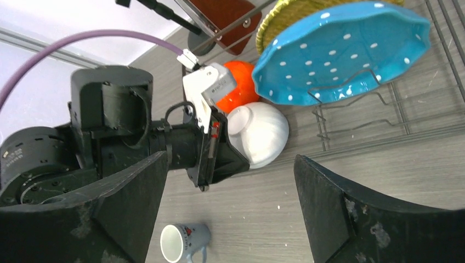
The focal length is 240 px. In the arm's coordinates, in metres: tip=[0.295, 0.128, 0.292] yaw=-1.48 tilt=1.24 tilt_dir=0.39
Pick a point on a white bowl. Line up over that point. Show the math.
White bowl: pixel (257, 123)
Where the gripper would land: (351, 177)
Error right in the image ≈ -0.107 m
Error up in the image ≈ 0.084 m
Image right, in the arm's axes = (cos(yaw), sin(yaw)) = (cos(-1.48), sin(-1.48)) = (0.091, -0.996)
Image up, in the arm's axes = (-sin(yaw), cos(yaw)) = (0.996, 0.091)
Move = error right · image right + error up · image up = -0.107 · (0.091, -0.996) + 0.084 · (0.996, 0.091) = (0.074, 0.114) m
Goal = tip + move = (0.295, 0.128) + (0.074, 0.114) = (0.369, 0.242) m
Length of the move = √(0.074² + 0.114²) = 0.136 m
Lined up already (within 0.02 m)? 0.136 ≥ 0.02, so no
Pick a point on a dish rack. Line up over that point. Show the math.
Dish rack: pixel (412, 110)
Where the gripper would land: (351, 177)
Error right in the image ≈ 0.087 m
Error up in the image ≈ 0.086 m
Image right, in the arm's axes = (cos(yaw), sin(yaw)) = (cos(-1.48), sin(-1.48)) = (0.091, -0.996)
Image up, in the arm's axes = (-sin(yaw), cos(yaw)) = (0.996, 0.091)
Move = error right · image right + error up · image up = 0.087 · (0.091, -0.996) + 0.086 · (0.996, 0.091) = (0.094, -0.079) m
Goal = tip + move = (0.295, 0.128) + (0.094, -0.079) = (0.389, 0.049) m
Length of the move = √(0.094² + (-0.079)²) = 0.123 m
Lined up already (within 0.02 m)? 0.123 ≥ 0.02, so no
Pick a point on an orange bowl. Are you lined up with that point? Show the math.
Orange bowl: pixel (243, 96)
Where the gripper would land: (351, 177)
Error right in the image ≈ -0.156 m
Error up in the image ≈ 0.151 m
Image right, in the arm's axes = (cos(yaw), sin(yaw)) = (cos(-1.48), sin(-1.48)) = (0.091, -0.996)
Image up, in the arm's axes = (-sin(yaw), cos(yaw)) = (0.996, 0.091)
Move = error right · image right + error up · image up = -0.156 · (0.091, -0.996) + 0.151 · (0.996, 0.091) = (0.136, 0.169) m
Goal = tip + move = (0.295, 0.128) + (0.136, 0.169) = (0.431, 0.297) m
Length of the move = √(0.136² + 0.169²) = 0.217 m
Lined up (within 0.02 m)? 0.217 ≥ 0.02, so no
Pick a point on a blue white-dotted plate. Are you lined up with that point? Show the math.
Blue white-dotted plate: pixel (362, 38)
Where the gripper would land: (351, 177)
Error right in the image ≈ 0.060 m
Error up in the image ≈ 0.140 m
Image right, in the arm's axes = (cos(yaw), sin(yaw)) = (cos(-1.48), sin(-1.48)) = (0.091, -0.996)
Image up, in the arm's axes = (-sin(yaw), cos(yaw)) = (0.996, 0.091)
Move = error right · image right + error up · image up = 0.060 · (0.091, -0.996) + 0.140 · (0.996, 0.091) = (0.145, -0.047) m
Goal = tip + move = (0.295, 0.128) + (0.145, -0.047) = (0.440, 0.081) m
Length of the move = √(0.145² + (-0.047)²) = 0.152 m
Lined up (within 0.02 m)? 0.152 ≥ 0.02, so no
